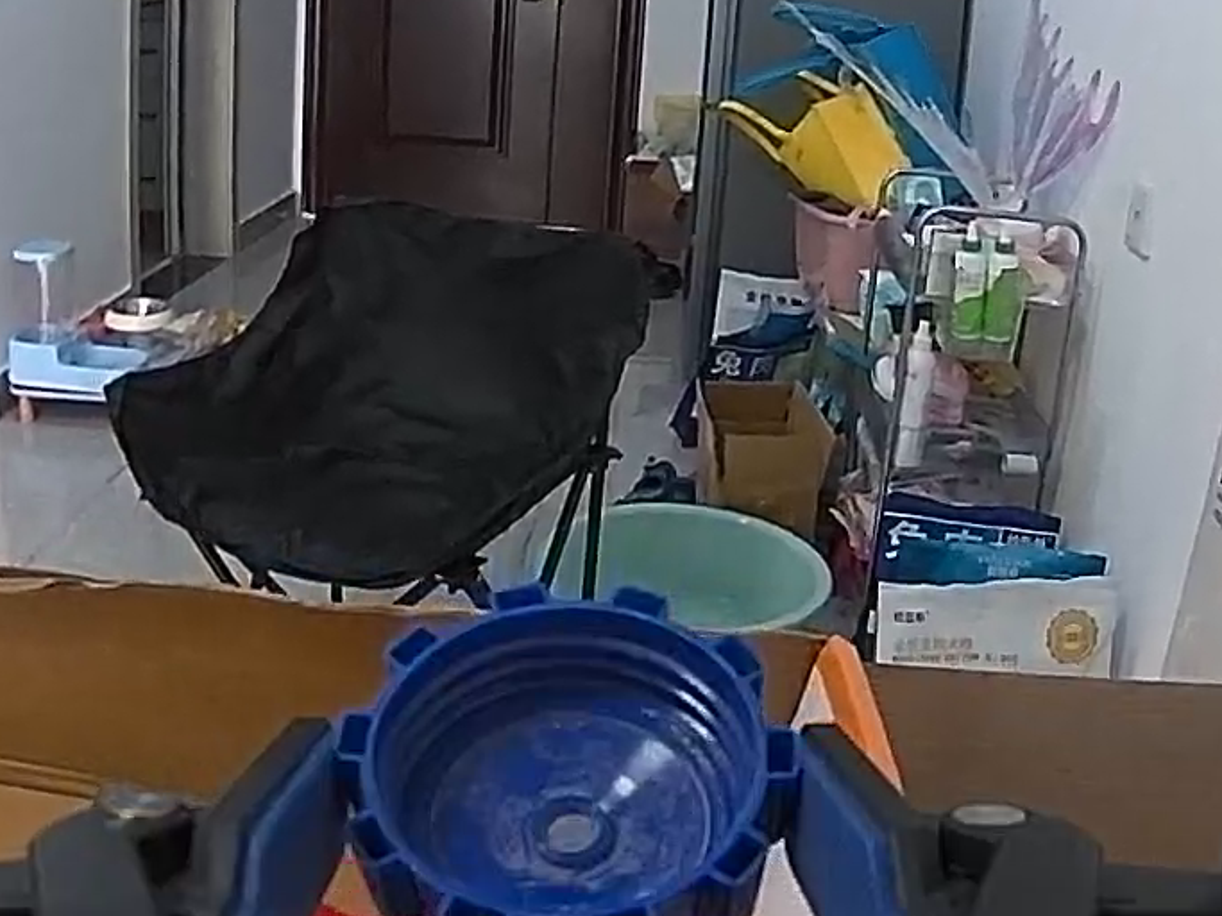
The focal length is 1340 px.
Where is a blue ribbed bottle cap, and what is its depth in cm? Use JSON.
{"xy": [566, 800], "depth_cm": 14.2}
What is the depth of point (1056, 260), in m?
1.767
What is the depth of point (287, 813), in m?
0.112
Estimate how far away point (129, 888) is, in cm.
8.4
